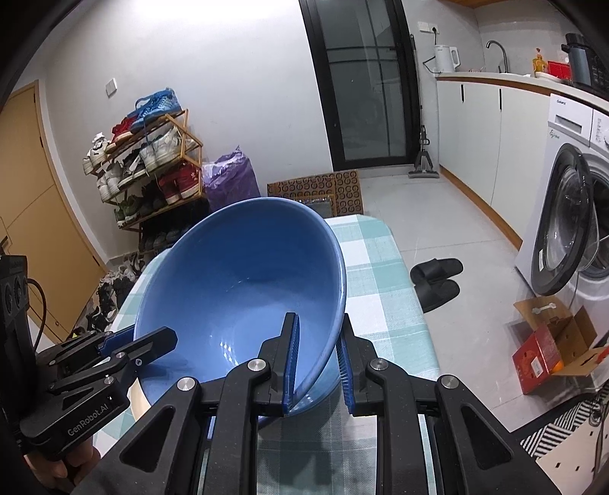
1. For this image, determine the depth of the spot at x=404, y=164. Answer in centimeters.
Approximately 176.6 cm.
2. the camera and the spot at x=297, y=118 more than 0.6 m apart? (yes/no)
Yes.
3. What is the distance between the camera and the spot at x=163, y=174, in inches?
Close to 36.2 in.
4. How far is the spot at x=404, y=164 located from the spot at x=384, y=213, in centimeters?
It's about 72.8 cm.
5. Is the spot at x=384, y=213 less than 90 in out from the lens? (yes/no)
Yes.
